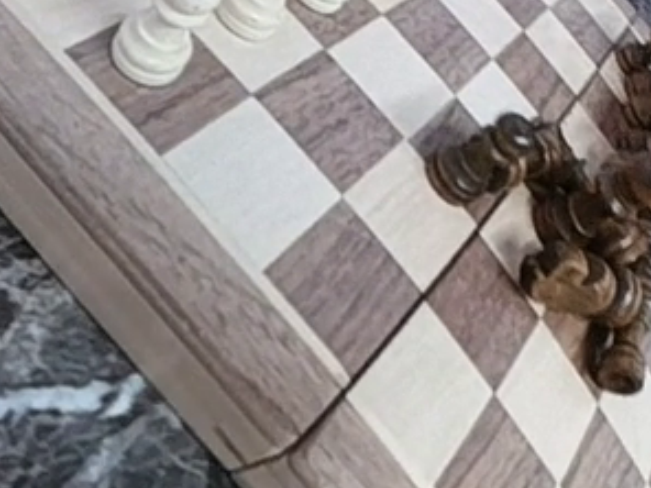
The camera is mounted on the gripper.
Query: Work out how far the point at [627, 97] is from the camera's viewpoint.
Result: That's 28.1cm.
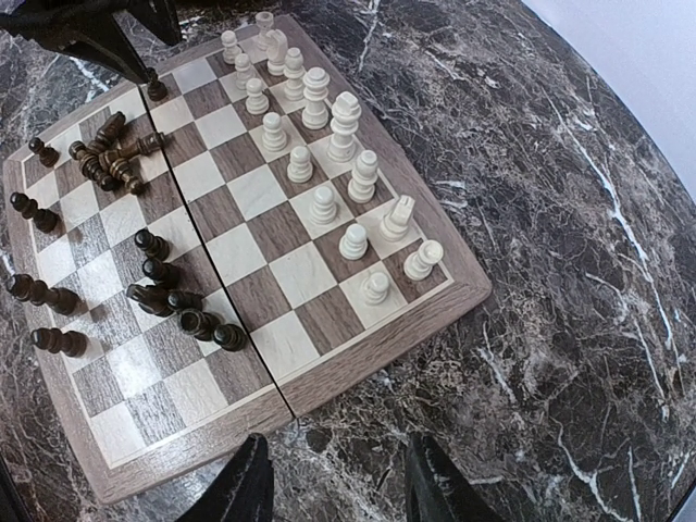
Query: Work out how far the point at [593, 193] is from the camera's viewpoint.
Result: That's 27.8cm.
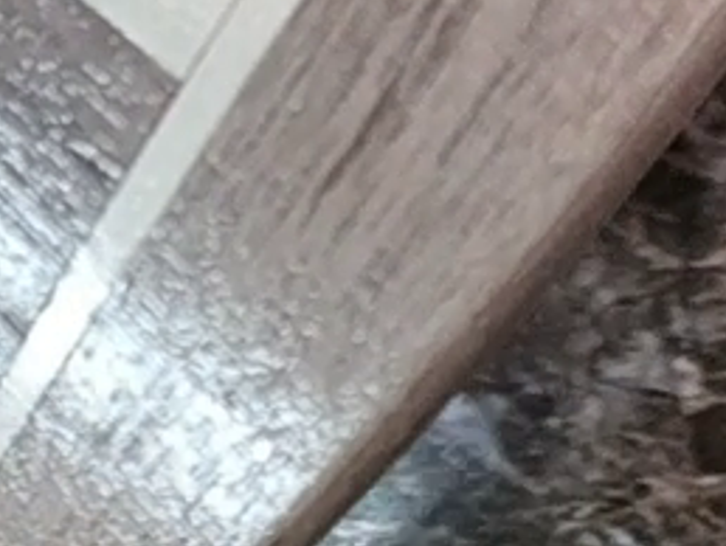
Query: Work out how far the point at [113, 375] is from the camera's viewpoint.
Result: That's 6.9cm.
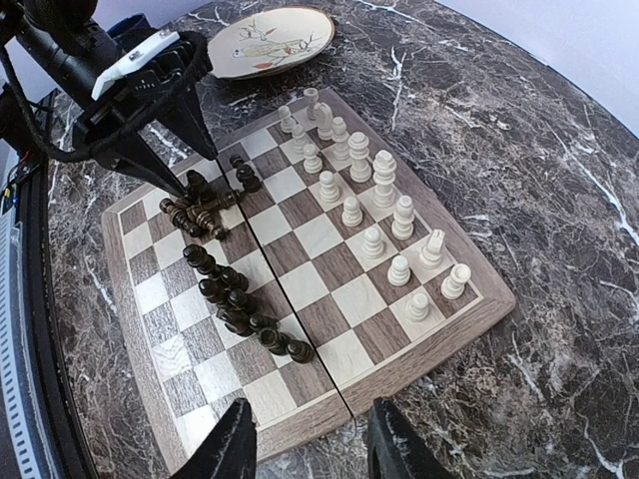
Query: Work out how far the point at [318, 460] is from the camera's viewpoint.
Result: That's 21.3cm.
